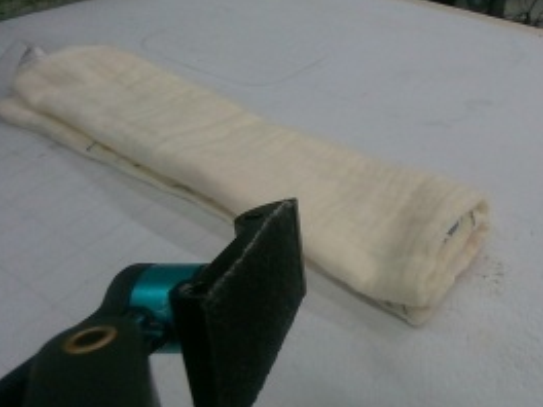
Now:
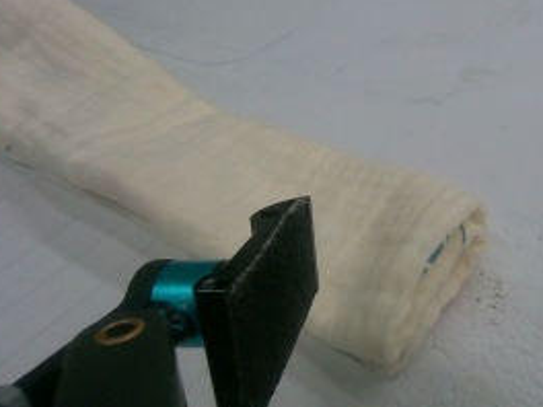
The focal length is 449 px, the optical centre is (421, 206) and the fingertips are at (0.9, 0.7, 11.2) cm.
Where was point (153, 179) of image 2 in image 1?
[227, 170]
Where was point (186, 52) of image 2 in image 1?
[229, 73]
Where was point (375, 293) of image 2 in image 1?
[407, 257]
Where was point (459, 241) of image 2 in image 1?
[470, 225]
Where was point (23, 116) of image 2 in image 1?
[111, 118]
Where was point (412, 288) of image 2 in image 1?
[436, 252]
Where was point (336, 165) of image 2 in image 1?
[369, 167]
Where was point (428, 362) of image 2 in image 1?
[446, 318]
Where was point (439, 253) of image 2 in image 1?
[455, 229]
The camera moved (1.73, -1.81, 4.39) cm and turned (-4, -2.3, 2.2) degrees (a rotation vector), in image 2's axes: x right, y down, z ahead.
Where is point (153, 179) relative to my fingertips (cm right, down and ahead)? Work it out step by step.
Same point in image 1: (227, 170)
Lens distortion: small
With the camera's turn undone = (227, 170) rotated by (4, 2.3, -2.2) degrees = (245, 146)
Parallax in x = 245 - 153 = 92 px
Pixels from centre = 245 - 421 = -176 px
Depth = (focal length × move right - pixels from centre × move ahead) / parallax = (449 × 1.73 - (-176) × 4.39) / 92 = (776.77 - (-772.64)) / 92 = 1549.41 / 92 = 16.8 cm
Right of the camera = (x - centre x) × depth / focal length = (153 - 421) × 16.8 / 449 = -10.0 cm
Down from the camera = (y - centre y) × depth / focal length = (179 - 206) × 16.8 / 449 = -1.0 cm
From the fingertips = (right, down, depth) - fingertips = (-10.0, -1.0, 16.8) - (0.9, 0.7, 11.2) = (-10.9, -1.7, 5.6) cm
Would closing now pinch that exact spot? no
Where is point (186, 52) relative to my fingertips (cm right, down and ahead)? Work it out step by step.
Same point in image 1: (229, 73)
Lens distortion: small
With the camera's turn undone = (229, 73) rotated by (4, 2.3, -2.2) degrees = (240, 48)
Parallax in x = 240 - 186 = 54 px
Pixels from centre = 240 - 421 = -181 px
Depth = (focal length × move right - pixels from centre × move ahead) / parallax = (449 × 1.73 - (-181) × 4.39) / 54 = (776.77 - (-794.59)) / 54 = 1571.36 / 54 = 29.1 cm
Right of the camera ≈ -15.4 cm
Down from the camera ≈ -10.1 cm
From the fingertips = (right, down, depth) - fingertips = (-15.4, -10.1, 29.1) - (0.9, 0.7, 11.2) = (-16.3, -10.8, 17.9) cm
Would closing now pinch that exact spot? no
